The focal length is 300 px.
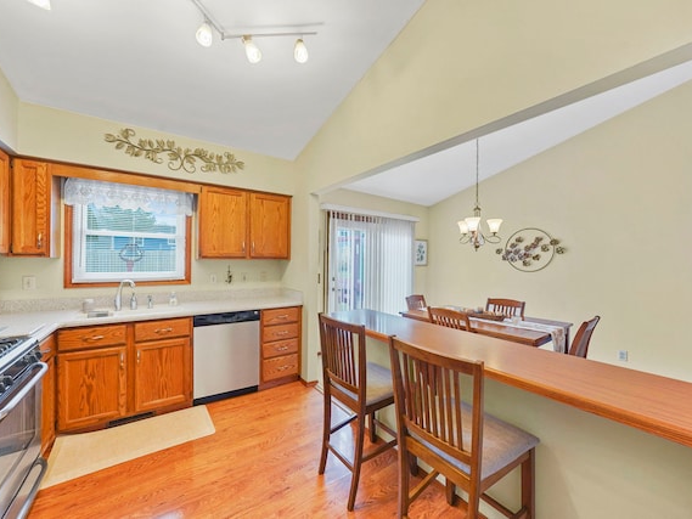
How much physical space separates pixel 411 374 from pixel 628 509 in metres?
0.87

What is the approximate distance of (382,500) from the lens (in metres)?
1.74

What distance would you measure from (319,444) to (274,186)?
264cm

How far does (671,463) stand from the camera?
3.46ft

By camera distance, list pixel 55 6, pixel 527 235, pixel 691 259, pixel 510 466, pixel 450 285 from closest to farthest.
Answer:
pixel 510 466
pixel 55 6
pixel 691 259
pixel 527 235
pixel 450 285

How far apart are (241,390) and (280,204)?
208 cm

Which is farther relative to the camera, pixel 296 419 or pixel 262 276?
pixel 262 276

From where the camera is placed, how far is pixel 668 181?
11.2 feet

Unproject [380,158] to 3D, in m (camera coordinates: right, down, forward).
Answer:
(0.26, -0.79, 2.35)

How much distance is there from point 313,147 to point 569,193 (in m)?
3.47

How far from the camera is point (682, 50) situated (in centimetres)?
113

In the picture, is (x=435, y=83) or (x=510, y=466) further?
(x=435, y=83)

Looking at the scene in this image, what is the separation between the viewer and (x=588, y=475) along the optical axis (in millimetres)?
1239

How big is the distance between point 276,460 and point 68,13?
315 centimetres

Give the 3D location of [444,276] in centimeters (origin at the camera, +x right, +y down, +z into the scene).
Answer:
(180, 32, 562)

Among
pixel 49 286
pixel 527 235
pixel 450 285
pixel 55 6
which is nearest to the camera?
pixel 55 6

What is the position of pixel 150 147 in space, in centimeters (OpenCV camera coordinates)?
(-185, -105, 270)

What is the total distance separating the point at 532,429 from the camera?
141cm

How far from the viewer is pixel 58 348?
2071 millimetres

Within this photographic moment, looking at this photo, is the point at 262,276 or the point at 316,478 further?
the point at 262,276

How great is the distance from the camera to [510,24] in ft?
5.11

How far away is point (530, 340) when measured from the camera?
2.64 m

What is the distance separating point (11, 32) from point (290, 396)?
11.3 feet
